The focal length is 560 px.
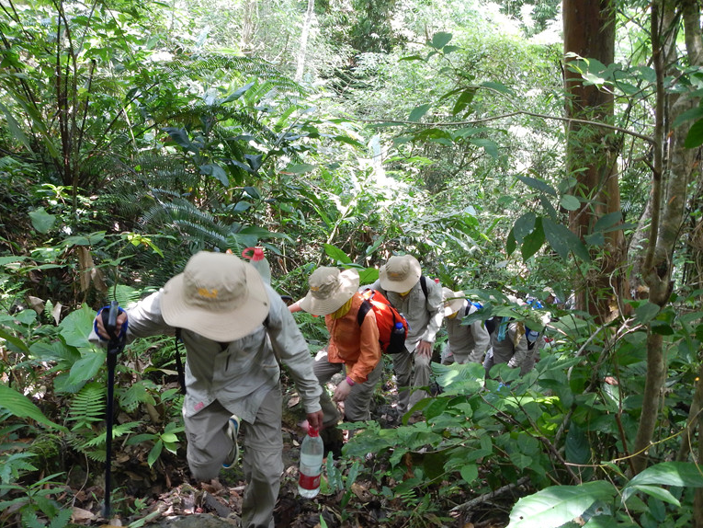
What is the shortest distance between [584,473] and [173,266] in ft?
15.5

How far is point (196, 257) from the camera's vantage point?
339 centimetres

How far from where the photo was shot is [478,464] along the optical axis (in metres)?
3.46

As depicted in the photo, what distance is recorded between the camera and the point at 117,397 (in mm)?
4435

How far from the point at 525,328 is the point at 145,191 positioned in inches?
189

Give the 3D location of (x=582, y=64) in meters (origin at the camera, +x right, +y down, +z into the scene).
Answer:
(1.40, -1.21, 3.46)

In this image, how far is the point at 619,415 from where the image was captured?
2.45 metres

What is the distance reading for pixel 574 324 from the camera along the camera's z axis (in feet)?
10.6

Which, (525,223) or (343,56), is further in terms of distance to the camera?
(343,56)

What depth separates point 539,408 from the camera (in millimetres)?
3033

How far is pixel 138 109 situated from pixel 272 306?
15.1ft

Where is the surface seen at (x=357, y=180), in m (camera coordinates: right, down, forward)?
(0.09, -1.40, 9.45)

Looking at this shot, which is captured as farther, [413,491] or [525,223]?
[413,491]

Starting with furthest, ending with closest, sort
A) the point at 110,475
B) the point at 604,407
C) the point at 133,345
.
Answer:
1. the point at 133,345
2. the point at 110,475
3. the point at 604,407

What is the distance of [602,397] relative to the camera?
265 cm

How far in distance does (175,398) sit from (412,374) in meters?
2.87

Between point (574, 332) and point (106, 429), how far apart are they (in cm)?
338

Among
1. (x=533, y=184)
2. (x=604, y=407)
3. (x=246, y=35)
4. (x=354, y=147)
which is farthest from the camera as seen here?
(x=246, y=35)

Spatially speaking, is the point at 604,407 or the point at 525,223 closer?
the point at 525,223

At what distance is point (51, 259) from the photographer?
5.31 meters

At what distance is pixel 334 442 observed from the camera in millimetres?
5282

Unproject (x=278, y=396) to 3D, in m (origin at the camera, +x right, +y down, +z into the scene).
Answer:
(-0.53, 0.97, 4.01)

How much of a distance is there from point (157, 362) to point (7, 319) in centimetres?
153
